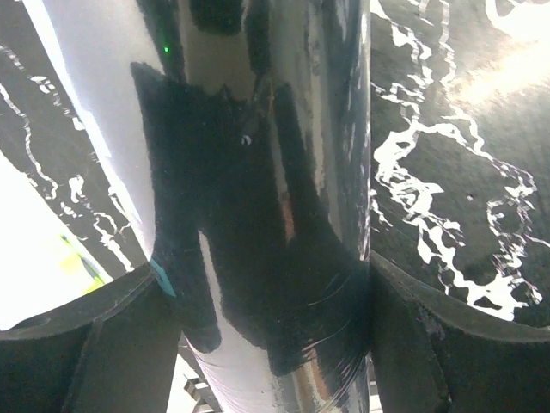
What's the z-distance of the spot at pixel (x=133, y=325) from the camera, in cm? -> Around 9.4cm.
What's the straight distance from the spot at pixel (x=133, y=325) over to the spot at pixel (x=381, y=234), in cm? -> 16.7cm or so.
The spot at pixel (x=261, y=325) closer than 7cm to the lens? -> no
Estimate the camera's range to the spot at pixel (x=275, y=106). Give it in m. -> Around 0.070m.
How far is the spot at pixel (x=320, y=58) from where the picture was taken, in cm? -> Roughly 7.0cm from the viewpoint.
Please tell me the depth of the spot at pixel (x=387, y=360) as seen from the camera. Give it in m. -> 0.112m or so.
